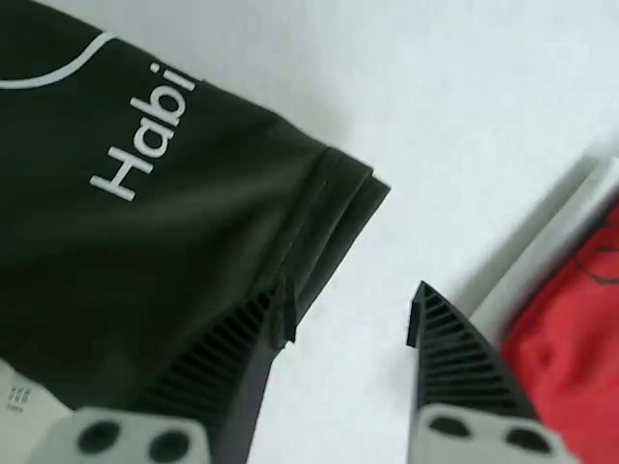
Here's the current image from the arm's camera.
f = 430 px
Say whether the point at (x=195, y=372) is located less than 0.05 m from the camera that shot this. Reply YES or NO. NO.
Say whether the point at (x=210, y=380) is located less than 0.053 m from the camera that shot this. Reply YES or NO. NO.
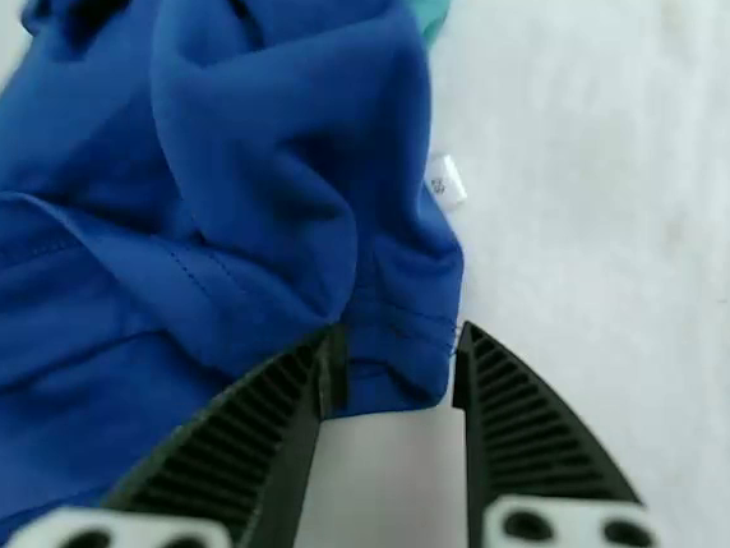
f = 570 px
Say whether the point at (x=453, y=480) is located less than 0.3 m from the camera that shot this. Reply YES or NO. YES.
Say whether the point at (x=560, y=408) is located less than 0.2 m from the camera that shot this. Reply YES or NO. YES.
